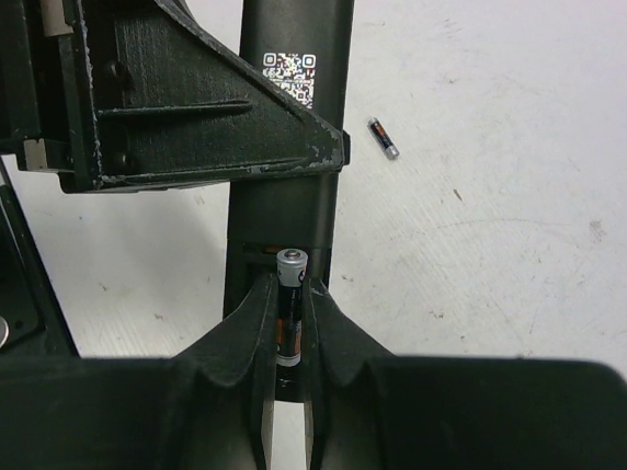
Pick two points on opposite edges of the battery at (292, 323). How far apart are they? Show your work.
True span ≈ 4.2 cm
Opposite edges: (292, 249), (292, 366)
Span in pixels = 366 - 249 = 117 px
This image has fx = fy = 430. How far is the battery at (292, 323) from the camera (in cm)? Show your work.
Depth = focal length × true span / span in pixels = 430 × 4.2 / 117 = 15.4 cm
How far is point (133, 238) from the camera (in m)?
0.37
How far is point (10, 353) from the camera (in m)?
0.33
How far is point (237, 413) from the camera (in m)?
0.05
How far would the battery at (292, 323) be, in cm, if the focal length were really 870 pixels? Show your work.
Depth = focal length × true span / span in pixels = 870 × 4.2 / 117 = 31.2 cm
